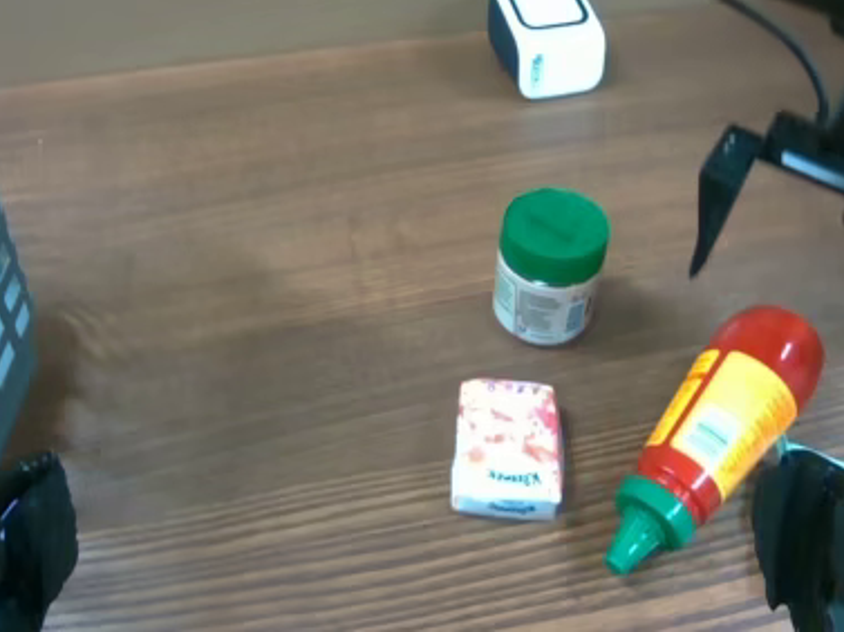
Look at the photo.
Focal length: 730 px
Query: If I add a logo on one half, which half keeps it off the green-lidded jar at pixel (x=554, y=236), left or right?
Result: left
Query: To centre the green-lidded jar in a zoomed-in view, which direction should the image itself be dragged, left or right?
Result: left
